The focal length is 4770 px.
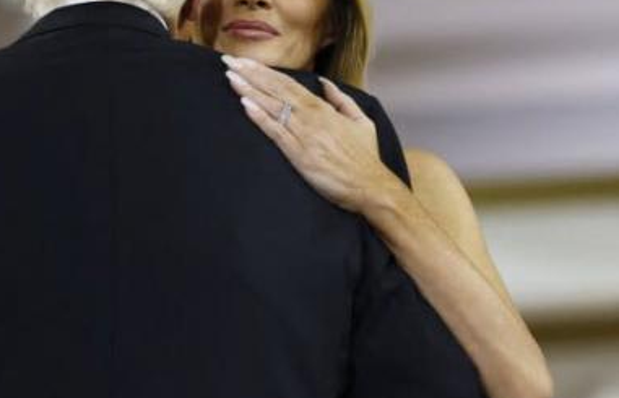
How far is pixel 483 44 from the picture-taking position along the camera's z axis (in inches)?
1174

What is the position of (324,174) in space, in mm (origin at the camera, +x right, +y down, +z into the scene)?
(13, -22, 4304)

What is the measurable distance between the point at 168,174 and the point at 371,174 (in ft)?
0.77

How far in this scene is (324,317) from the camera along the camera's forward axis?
13.8ft

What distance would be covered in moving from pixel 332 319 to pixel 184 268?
15cm

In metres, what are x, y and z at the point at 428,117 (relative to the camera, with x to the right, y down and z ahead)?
(0.85, -0.58, 34.22)

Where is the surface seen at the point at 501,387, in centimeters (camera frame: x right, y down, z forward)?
(18, 17, 444)

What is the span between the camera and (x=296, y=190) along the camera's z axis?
4292 mm

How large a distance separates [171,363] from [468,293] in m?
0.38

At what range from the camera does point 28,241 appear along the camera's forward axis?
4.21 meters

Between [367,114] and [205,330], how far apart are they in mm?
503

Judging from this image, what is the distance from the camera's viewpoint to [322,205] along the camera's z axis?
14.1ft

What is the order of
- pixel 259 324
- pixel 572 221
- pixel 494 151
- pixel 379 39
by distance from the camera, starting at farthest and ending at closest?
pixel 494 151 → pixel 379 39 → pixel 572 221 → pixel 259 324

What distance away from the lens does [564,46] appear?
1192 inches

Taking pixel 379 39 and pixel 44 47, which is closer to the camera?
pixel 44 47

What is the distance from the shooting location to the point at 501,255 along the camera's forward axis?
1391cm

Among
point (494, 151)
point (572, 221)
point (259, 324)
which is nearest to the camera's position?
point (259, 324)

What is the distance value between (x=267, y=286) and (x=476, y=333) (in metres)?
0.30

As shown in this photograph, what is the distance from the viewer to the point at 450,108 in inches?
1335

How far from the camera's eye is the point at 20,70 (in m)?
4.35

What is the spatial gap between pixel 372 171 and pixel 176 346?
0.35 m

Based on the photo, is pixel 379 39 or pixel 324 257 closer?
pixel 324 257

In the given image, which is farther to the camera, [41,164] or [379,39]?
[379,39]
